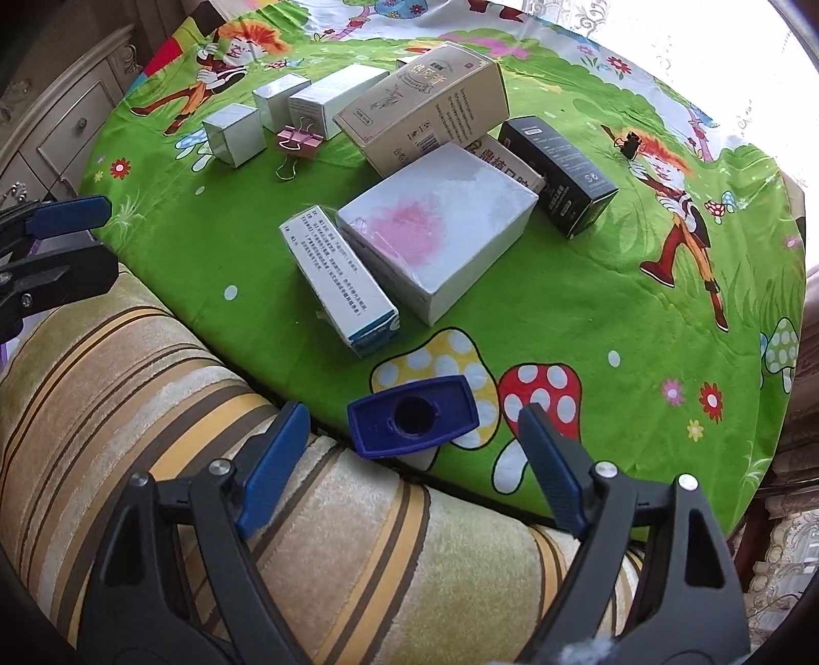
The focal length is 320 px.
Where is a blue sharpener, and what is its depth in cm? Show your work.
Location: (413, 416)
Endpoints: (351, 433), (474, 401)
Size in the image = sqrt((474 - 351)^2 + (433 - 401)^2) = 127 px
True size: about 5.0 cm
Depth = focal length * true size / size in the image = 320 * 5.0 / 127 = 12.6 cm
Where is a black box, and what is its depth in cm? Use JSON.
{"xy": [578, 192], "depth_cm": 15.9}
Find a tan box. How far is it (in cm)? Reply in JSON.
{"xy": [448, 95], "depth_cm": 14.1}
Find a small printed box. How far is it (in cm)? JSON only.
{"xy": [234, 132], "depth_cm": 17.8}
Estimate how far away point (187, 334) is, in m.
0.146
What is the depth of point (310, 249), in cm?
13.8
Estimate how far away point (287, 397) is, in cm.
14.8
